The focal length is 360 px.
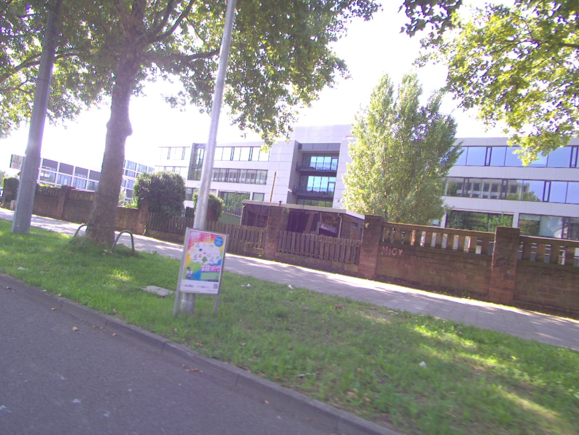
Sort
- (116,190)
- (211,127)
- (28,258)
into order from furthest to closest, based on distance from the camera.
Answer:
(116,190) > (28,258) > (211,127)

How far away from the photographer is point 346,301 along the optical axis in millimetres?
8575

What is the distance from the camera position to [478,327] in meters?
7.67

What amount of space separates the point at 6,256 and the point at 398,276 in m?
12.6

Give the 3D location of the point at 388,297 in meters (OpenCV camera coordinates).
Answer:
(2.84, 2.21, 10.34)

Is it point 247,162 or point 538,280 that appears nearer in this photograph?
point 538,280

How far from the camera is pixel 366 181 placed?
29.9 m

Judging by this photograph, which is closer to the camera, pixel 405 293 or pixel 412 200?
pixel 405 293

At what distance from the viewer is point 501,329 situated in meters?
7.97

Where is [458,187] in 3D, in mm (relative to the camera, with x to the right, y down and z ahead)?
(23379, -3962, 50839)

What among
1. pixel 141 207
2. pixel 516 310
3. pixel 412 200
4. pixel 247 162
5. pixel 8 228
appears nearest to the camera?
pixel 516 310

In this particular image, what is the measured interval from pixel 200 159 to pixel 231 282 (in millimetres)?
60975

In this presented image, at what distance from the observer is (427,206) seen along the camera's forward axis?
2750 centimetres

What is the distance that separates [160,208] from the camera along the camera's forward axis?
2112 cm

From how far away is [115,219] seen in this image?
10.3 meters

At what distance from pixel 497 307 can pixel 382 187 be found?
17053 millimetres

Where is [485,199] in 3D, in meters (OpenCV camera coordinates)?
(23.27, -2.04, 43.76)

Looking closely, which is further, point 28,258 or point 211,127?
point 28,258

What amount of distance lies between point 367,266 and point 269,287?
691cm

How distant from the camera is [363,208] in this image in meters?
26.4

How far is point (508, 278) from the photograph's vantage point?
1256cm

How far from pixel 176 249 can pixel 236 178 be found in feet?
180

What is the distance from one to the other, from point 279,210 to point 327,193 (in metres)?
40.0
